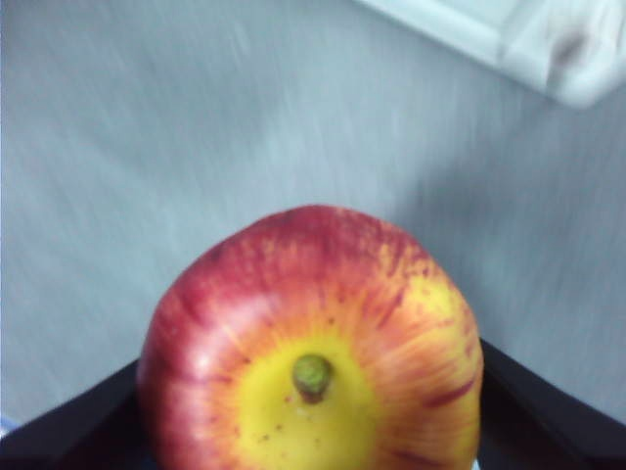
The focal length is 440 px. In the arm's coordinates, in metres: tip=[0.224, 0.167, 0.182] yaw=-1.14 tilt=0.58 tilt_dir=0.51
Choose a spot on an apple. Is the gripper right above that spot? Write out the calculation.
Apple: pixel (313, 342)
Where the gripper would land: (324, 339)
Offset right in the picture ≈ 0.000 m
Offset up in the picture ≈ 0.001 m
Picture right, in the arm's axes = (cos(yaw), sin(yaw)) = (cos(-1.14), sin(-1.14)) = (0.418, -0.909)
Picture up, in the arm's axes = (-sin(yaw), cos(yaw)) = (0.909, 0.418)
Move = offset right * picture right + offset up * picture up = 0.000 * (0.418, -0.909) + 0.001 * (0.909, 0.418) = (0.001, 0.000) m
New position = tip + move = (0.224, 0.167) + (0.001, 0.000) = (0.225, 0.167) m
Length of the move = sqrt(0.001^2 + 0.000^2) = 0.001 m
Lined up (within 0.02 m)? 0.001 < 0.02, so yes
